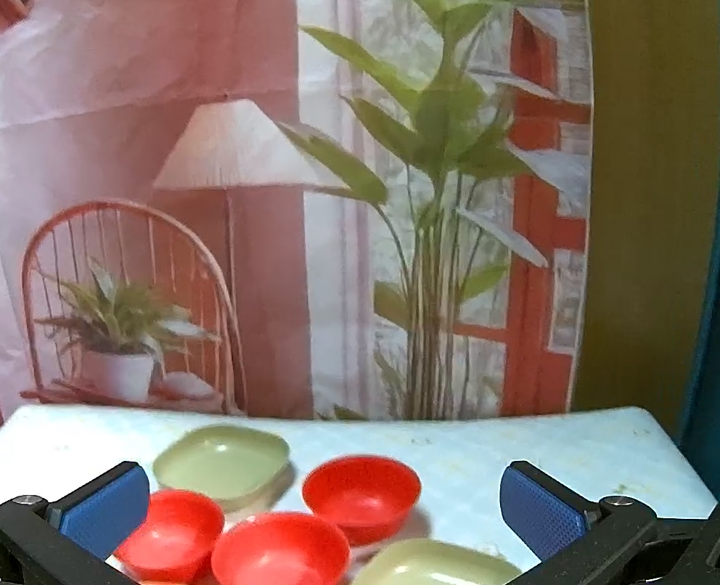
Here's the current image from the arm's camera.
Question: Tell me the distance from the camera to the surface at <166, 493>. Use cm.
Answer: 49.5 cm

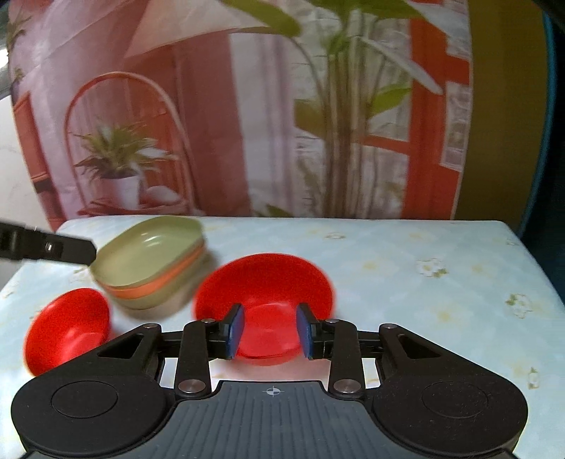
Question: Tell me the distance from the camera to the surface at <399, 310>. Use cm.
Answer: 24.6 cm

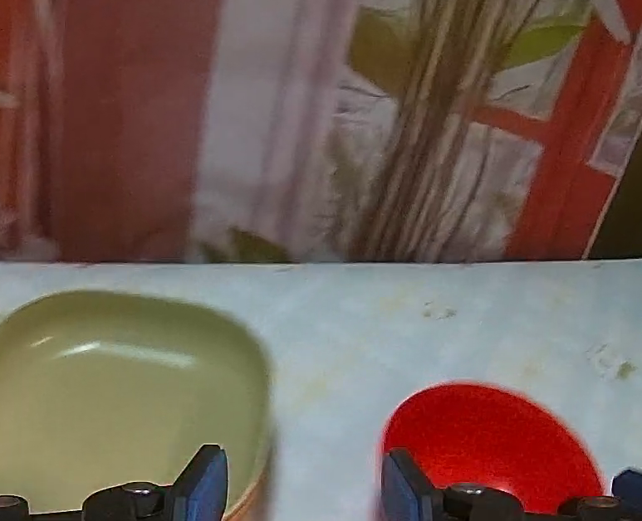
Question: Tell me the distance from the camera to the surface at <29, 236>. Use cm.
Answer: 47.2 cm

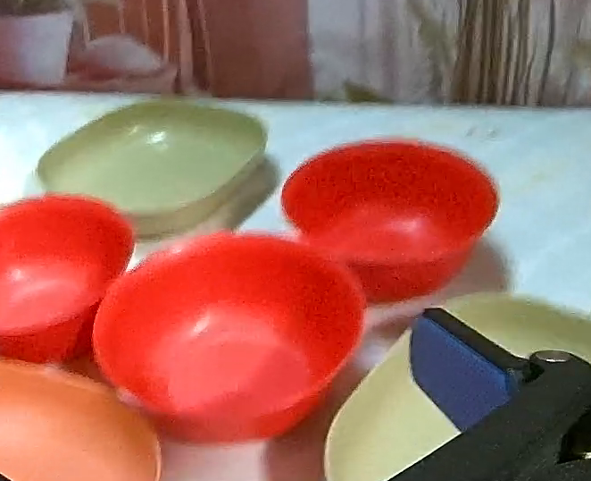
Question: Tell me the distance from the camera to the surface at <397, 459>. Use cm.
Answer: 27.4 cm

